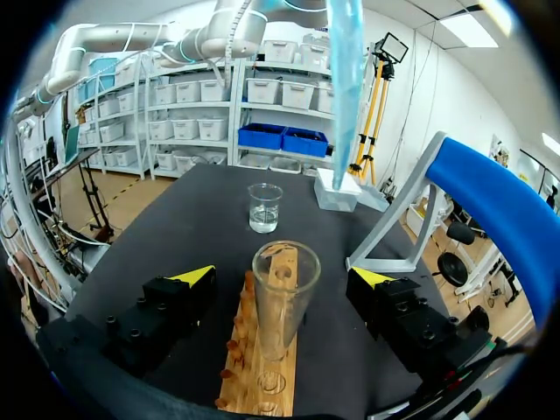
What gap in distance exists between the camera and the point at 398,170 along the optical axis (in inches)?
89.27

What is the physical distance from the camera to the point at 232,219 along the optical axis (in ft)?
1.305

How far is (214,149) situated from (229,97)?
26.27 inches

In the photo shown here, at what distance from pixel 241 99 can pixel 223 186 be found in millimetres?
1367

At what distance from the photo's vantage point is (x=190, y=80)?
173.2cm

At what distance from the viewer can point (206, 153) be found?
1980 mm

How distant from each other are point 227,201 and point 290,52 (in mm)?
1550

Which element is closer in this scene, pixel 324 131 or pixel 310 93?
pixel 310 93

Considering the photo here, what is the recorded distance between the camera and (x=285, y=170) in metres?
1.913

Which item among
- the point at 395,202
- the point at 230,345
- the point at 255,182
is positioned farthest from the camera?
the point at 255,182

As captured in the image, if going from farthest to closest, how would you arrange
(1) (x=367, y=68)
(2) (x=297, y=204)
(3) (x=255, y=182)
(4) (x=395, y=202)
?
(1) (x=367, y=68) > (3) (x=255, y=182) > (2) (x=297, y=204) > (4) (x=395, y=202)

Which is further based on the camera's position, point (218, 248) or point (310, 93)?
point (310, 93)

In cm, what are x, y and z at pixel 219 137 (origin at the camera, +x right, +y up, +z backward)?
(-66.9, 69.3, -174.6)

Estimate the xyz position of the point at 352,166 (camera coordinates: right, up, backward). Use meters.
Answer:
(0.631, 0.350, -1.599)

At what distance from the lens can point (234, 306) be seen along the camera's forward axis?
0.228 meters

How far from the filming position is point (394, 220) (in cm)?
24.5

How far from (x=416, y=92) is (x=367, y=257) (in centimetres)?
262.2

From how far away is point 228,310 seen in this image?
0.727 feet

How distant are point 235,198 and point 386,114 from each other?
90.20 inches

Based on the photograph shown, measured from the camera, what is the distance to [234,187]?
519 millimetres

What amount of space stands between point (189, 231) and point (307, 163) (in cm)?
201.5

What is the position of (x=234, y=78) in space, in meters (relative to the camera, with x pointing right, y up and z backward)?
(-0.451, 1.168, -1.375)

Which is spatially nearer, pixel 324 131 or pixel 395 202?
pixel 395 202
